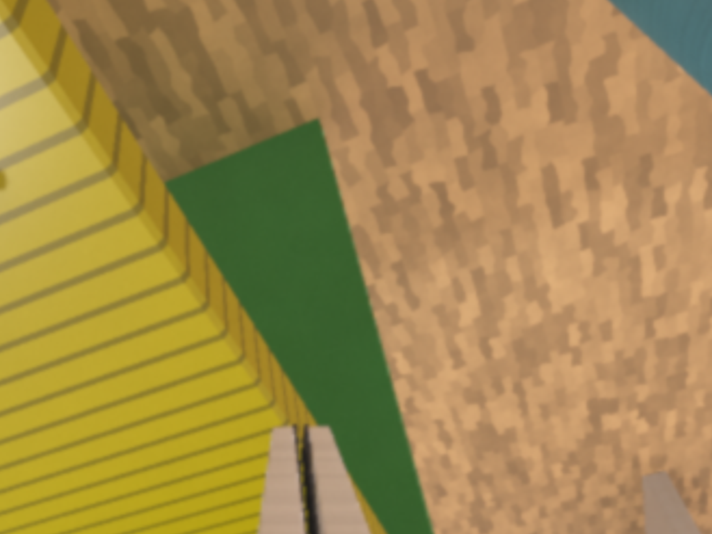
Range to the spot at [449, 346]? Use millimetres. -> 1354 millimetres
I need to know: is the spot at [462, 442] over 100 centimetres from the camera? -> yes
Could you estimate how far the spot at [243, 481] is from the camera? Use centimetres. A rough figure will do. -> 29 centimetres
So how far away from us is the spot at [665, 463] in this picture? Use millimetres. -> 1776 millimetres
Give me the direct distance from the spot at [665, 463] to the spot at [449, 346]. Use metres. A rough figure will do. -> 0.76 metres
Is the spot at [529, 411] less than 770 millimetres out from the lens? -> no
